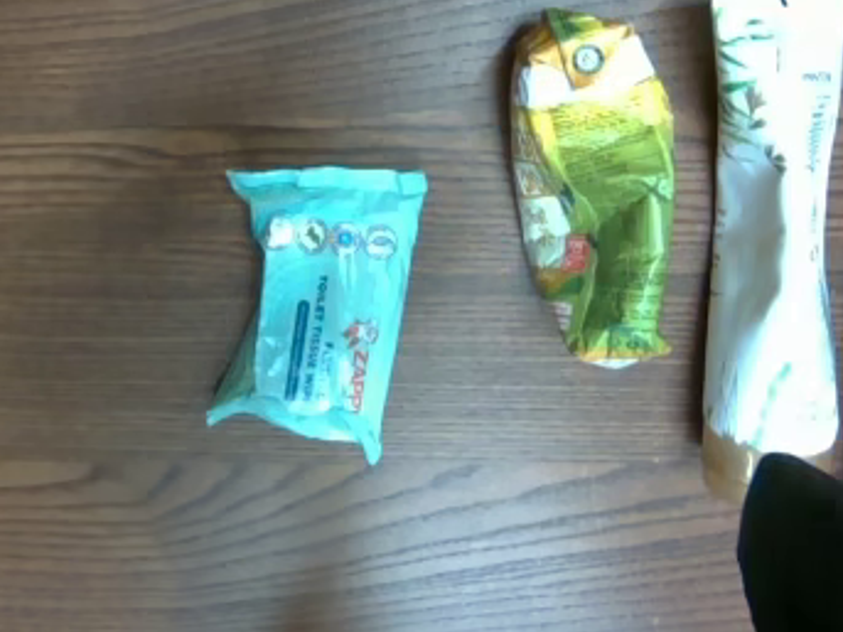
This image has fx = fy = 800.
Teleop check — nudging the hand 10 centimeters forward, would it still be short of the teal packet seen at <335, 215>?
Answer: Yep.
Determine whether the gripper is lined up with the teal packet seen at <335, 215> to a tolerance of 5 centimeters.
Answer: Nope.
How far ahead of your fingertips is the green packet seen at <591, 106>, counting only the way the gripper faces? I need it in centimetres. Round it. Just the number.
Answer: 21
Please report the left/right offset of the green packet seen at <591, 106> from the gripper. I need it in centimetres. Round it.
Answer: 10 to the right
